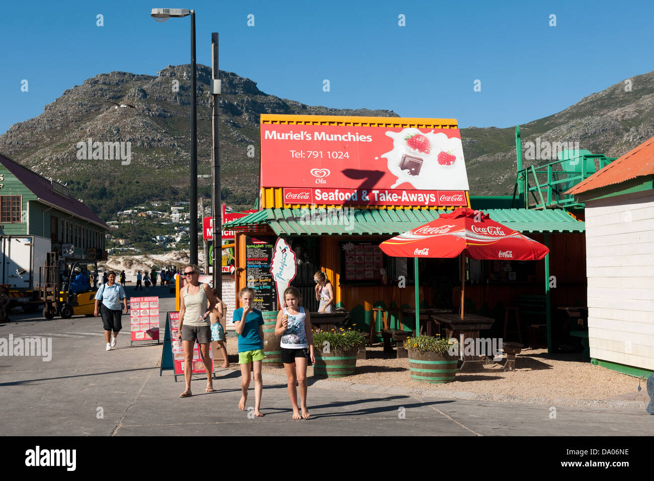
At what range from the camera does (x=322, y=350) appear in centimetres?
1023

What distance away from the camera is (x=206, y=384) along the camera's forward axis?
995 centimetres

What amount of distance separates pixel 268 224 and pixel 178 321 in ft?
15.7

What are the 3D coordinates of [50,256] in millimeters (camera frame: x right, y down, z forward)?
(-12552, 742, 27828)

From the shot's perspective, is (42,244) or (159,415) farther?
(42,244)

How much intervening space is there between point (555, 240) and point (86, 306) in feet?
63.4

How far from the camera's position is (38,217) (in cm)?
3944

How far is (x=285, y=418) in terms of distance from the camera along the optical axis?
24.0ft

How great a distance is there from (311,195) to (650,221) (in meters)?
7.69

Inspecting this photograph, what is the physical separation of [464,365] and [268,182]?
6.73 m

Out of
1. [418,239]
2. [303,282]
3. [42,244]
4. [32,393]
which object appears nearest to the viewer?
[32,393]

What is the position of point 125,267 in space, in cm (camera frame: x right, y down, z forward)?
(-2552, 346, 7744)

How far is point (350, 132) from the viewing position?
1634cm

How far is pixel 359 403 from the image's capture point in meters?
8.30

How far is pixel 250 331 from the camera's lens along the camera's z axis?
7703mm

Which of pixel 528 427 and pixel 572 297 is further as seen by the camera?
pixel 572 297

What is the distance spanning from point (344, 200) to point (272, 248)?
229cm

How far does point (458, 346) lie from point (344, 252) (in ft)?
16.0

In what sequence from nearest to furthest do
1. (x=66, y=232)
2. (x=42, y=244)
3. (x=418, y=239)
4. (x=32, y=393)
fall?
(x=32, y=393), (x=418, y=239), (x=42, y=244), (x=66, y=232)

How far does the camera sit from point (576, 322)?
14.7m

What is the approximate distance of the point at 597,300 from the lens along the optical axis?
36.1ft

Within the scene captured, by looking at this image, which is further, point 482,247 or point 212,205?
point 212,205

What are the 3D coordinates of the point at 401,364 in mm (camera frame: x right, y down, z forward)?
(1423, 2362, 11672)
